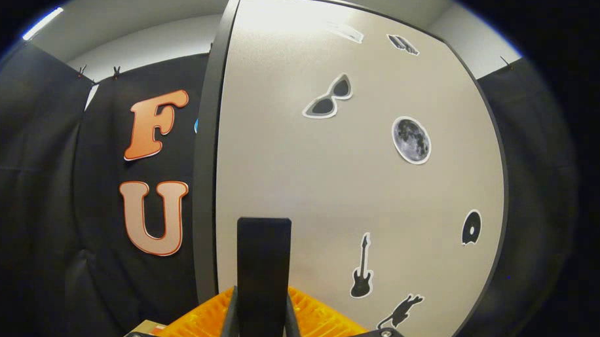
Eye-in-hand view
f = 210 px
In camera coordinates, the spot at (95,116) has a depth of 62.1 cm.
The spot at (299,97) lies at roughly 16.2 cm from the camera.
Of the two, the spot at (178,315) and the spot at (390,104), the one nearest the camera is the spot at (390,104).
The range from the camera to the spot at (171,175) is 61.3 cm.
